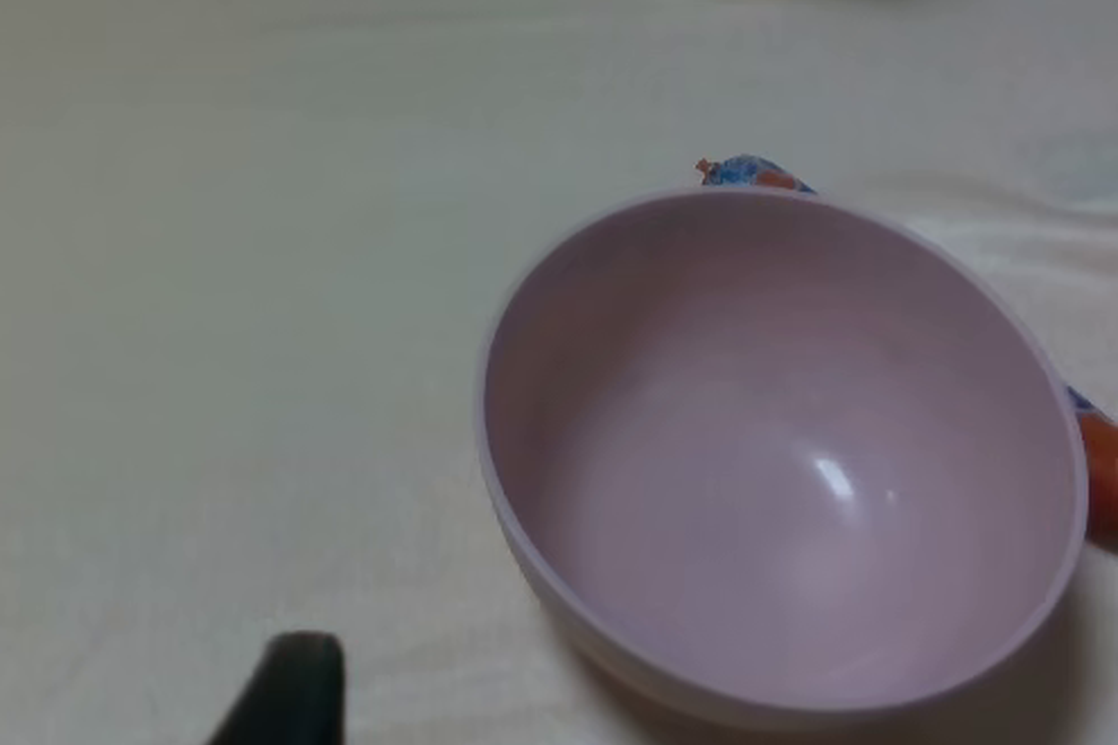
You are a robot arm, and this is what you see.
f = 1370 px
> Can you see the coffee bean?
No
